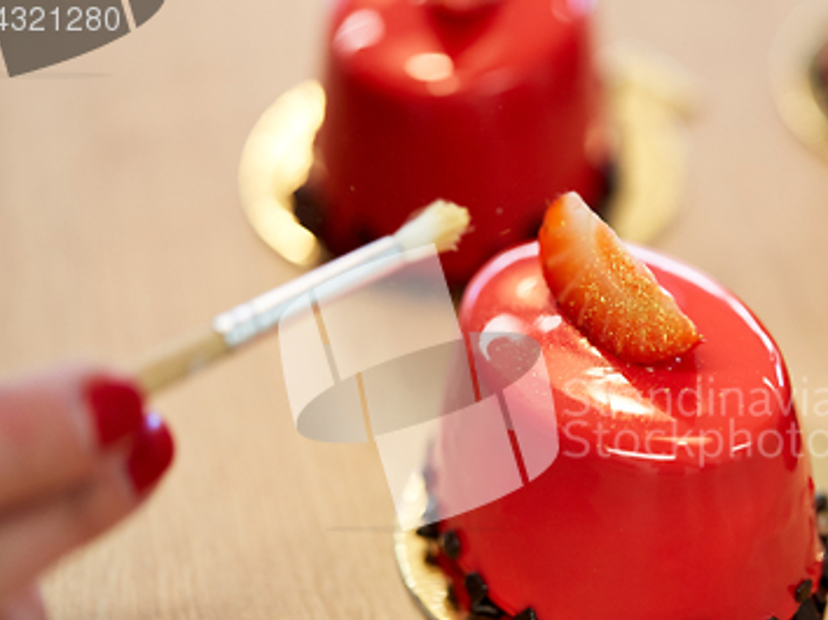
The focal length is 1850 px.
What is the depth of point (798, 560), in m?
0.322
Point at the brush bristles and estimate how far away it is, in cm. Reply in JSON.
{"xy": [436, 228], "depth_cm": 31.5}
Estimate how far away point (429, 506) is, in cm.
34.2
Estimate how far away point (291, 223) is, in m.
0.416
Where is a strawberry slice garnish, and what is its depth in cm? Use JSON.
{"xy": [609, 288], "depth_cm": 30.3}
